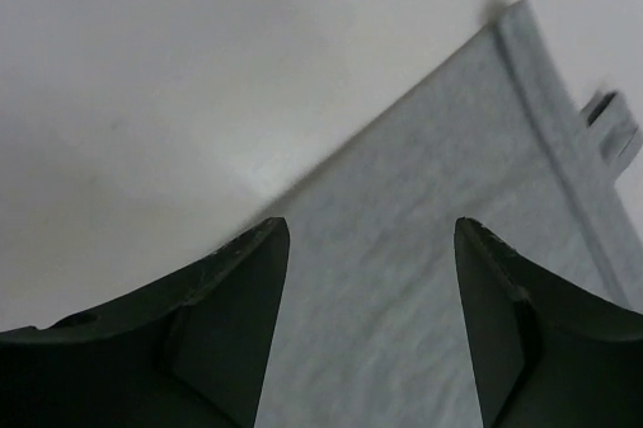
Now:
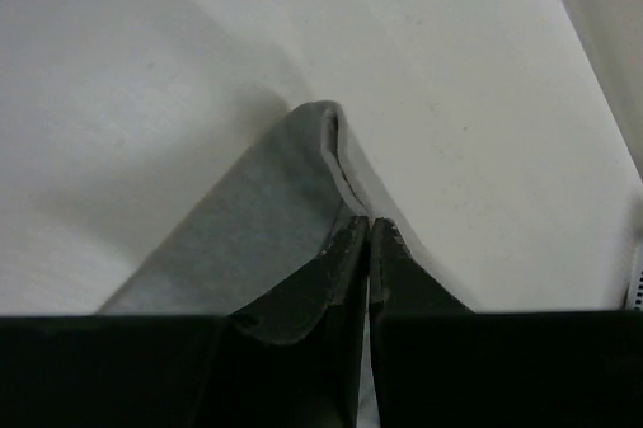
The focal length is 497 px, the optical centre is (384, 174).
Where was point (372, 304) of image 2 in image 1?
on the gripper
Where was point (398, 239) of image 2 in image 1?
on the gripper
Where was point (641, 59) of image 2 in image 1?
out of view
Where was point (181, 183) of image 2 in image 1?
hidden
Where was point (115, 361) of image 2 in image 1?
on the gripper
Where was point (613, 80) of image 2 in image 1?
out of view
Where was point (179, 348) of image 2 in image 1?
on the gripper
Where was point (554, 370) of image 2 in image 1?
on the gripper
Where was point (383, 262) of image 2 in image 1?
on the gripper
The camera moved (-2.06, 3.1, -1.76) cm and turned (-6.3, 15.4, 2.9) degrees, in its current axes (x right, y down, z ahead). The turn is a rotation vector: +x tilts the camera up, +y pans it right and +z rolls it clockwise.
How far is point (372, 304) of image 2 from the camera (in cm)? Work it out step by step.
Same point in image 1: it moves with the camera, so can't triangulate
Depth ≈ 8.5 cm
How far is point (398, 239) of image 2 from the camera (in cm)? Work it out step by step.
Same point in image 1: it moves with the camera, so can't triangulate
Depth ≈ 12.3 cm
